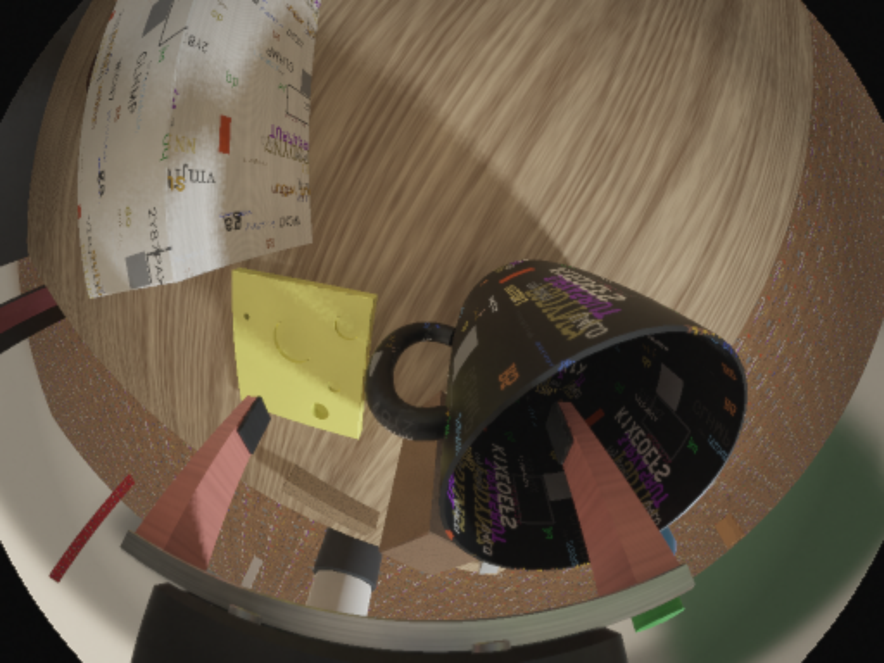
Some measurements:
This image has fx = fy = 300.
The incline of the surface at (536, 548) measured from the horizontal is 90°.
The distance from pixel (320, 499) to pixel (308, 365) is 5 inches.
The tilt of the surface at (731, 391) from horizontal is 90°.
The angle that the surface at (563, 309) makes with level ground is 90°.
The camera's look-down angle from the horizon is 69°.
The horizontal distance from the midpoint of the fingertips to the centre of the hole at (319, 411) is 4 inches.
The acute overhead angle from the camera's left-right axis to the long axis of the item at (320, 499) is 38°.
